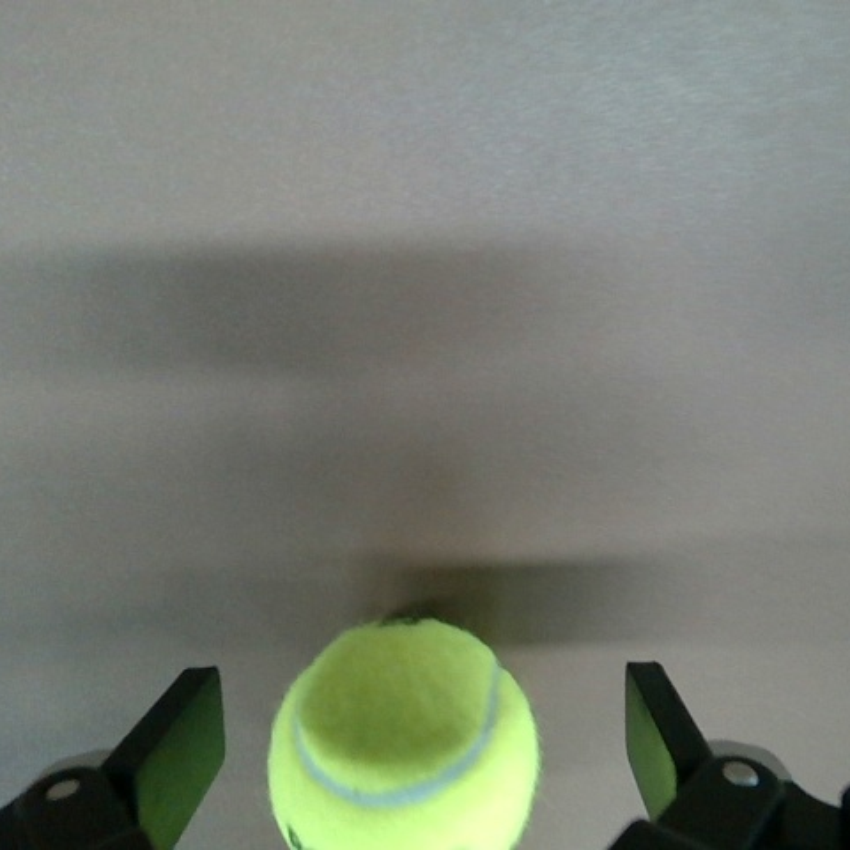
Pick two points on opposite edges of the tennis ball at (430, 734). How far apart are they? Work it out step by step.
True size ≈ 6.6 cm
Endpoints: (273, 734), (535, 734)
Apparent size = 535 − 273 = 262 px
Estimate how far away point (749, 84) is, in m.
0.16
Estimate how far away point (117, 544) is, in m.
0.20
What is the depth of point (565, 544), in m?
0.20
